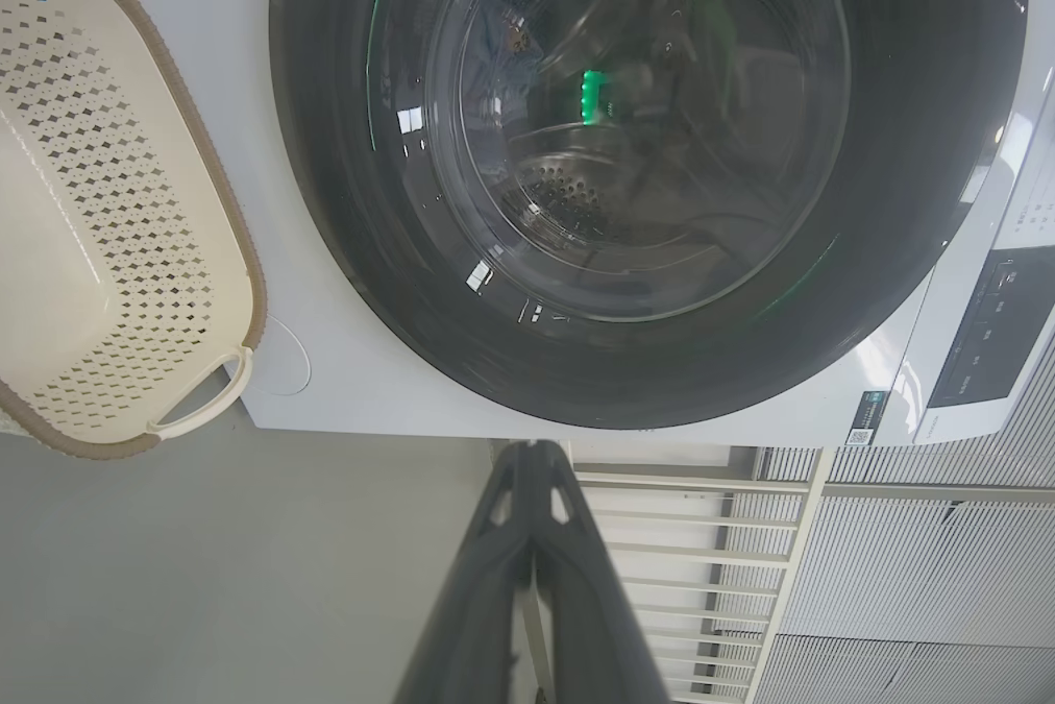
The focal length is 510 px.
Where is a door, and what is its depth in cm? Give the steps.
Pixel: (880, 231)
Endpoints: (311, 214), (962, 214)
Size in the image = 962 − 311 = 651 px
Actual size ≈ 44.3 cm
Depth = focal length × actual size ÷ size in the image = 510 × 44.3 ÷ 651 = 34.7 cm
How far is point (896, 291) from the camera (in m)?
0.347
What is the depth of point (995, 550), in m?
1.440
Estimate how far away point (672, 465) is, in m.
1.655
